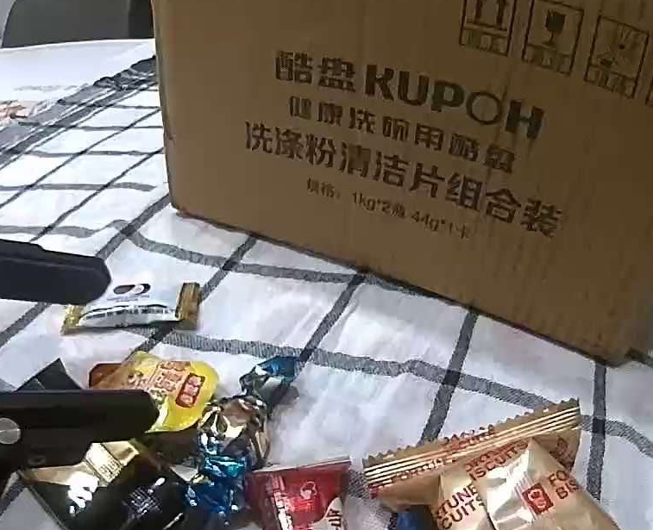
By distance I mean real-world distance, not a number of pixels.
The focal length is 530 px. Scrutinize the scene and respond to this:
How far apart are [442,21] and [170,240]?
0.167 m

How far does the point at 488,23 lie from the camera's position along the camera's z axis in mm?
159

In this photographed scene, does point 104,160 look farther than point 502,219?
Yes

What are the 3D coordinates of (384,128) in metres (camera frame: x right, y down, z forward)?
(0.022, -0.053, 0.199)

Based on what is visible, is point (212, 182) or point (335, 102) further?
point (212, 182)

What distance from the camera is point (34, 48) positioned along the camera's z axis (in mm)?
828

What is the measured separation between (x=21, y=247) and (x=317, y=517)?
118mm

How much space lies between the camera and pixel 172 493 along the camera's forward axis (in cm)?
13.6

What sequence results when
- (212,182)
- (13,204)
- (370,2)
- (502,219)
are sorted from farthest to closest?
1. (13,204)
2. (212,182)
3. (502,219)
4. (370,2)

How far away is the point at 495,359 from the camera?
8.01 inches

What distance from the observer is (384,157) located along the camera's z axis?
206mm

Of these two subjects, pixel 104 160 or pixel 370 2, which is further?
pixel 104 160

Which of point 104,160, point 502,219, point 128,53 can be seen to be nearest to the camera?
point 502,219

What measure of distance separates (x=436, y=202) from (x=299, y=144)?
0.202 feet

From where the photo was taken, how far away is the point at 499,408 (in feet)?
0.598

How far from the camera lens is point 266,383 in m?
0.172

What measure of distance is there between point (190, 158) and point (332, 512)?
0.608ft

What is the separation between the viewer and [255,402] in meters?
0.163

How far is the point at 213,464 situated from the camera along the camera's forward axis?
5.55 inches

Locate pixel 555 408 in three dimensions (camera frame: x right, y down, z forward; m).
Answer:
(0.069, 0.040, 0.143)

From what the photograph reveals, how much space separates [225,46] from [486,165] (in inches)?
4.55

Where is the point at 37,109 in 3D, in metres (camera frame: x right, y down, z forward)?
(-0.288, -0.174, 0.473)
